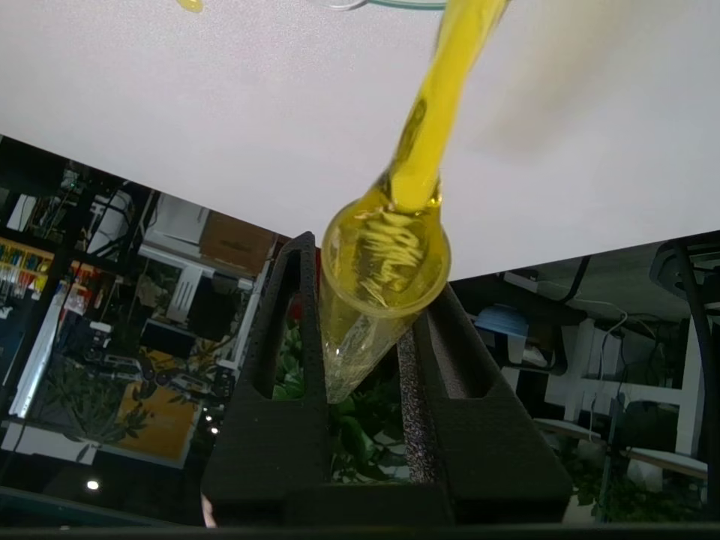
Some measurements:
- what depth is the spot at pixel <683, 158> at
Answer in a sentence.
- It's about 199mm away.
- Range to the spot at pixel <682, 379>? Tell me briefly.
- 2704mm, roughly.
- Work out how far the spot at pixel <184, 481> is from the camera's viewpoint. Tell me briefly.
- About 3464mm from the camera.
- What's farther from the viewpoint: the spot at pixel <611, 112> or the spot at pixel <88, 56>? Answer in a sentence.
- My answer is the spot at pixel <88, 56>.
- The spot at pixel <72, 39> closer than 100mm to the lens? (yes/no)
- no
